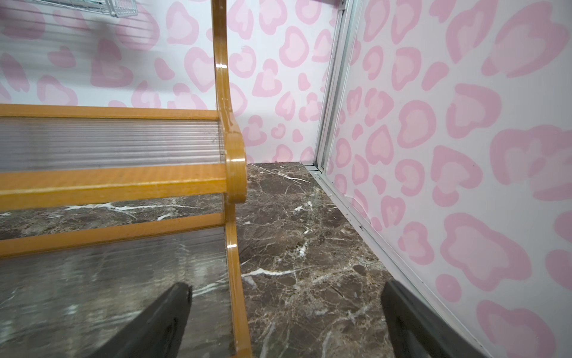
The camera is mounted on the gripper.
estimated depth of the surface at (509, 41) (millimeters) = 222
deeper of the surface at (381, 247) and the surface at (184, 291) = surface at (381, 247)
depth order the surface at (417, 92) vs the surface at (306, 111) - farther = surface at (306, 111)
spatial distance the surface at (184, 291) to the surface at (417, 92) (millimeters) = 393
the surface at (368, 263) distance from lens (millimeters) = 279
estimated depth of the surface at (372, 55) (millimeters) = 407
